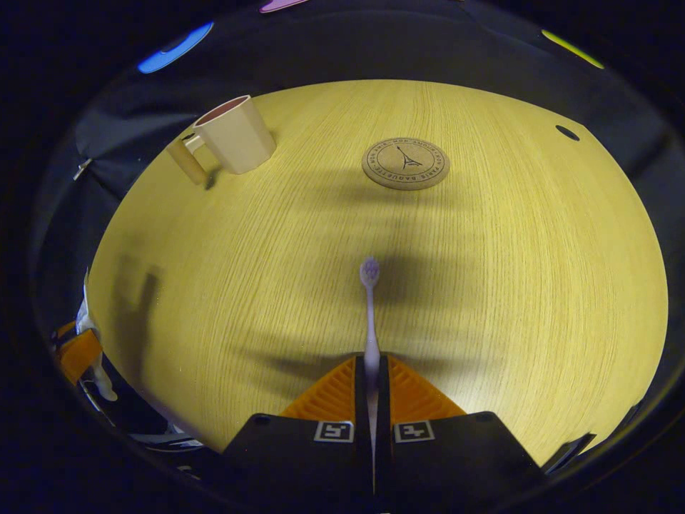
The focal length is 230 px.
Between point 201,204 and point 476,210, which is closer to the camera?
point 476,210

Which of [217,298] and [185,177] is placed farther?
[185,177]

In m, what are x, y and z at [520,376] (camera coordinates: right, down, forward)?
(0.134, 0.104, 0.113)

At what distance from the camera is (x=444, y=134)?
233 mm

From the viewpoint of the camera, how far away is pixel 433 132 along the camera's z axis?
0.780 feet

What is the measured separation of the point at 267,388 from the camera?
0.495ft

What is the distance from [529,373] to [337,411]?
0.153 metres

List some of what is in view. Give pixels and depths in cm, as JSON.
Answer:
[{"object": "coaster", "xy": [405, 163], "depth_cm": 21.8}, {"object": "yellow wooden table", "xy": [511, 271], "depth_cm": 15.1}, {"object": "thin toothbrush", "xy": [369, 303], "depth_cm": 16.1}, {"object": "cup", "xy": [235, 135], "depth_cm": 21.3}]

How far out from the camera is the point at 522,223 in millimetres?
165

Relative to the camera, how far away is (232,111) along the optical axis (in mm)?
183

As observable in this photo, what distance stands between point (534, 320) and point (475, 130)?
27.6 cm

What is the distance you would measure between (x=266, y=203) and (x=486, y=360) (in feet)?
0.856

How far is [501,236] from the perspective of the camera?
6.49 inches

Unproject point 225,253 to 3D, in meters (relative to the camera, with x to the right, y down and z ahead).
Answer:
(-0.121, -0.005, 0.214)

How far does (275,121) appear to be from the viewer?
31.9cm

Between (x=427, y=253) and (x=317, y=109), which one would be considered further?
(x=317, y=109)

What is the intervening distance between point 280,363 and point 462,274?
0.163 m

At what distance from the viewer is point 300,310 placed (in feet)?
0.571
